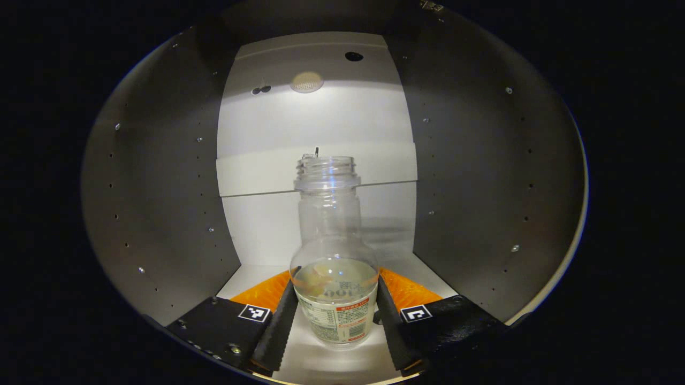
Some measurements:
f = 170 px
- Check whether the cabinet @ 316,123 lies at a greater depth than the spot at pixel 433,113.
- Yes
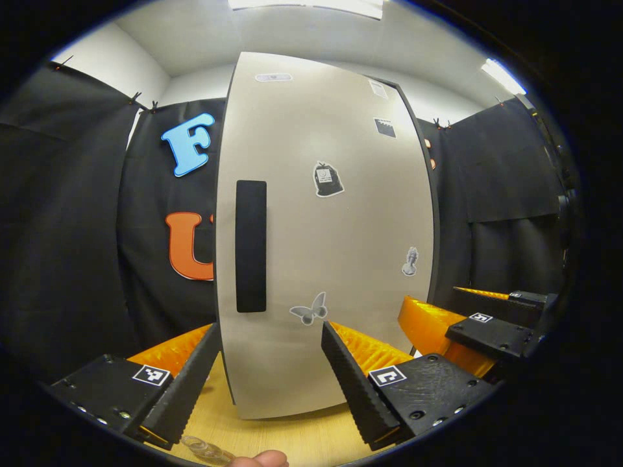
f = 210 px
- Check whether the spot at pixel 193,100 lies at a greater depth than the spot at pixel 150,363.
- Yes
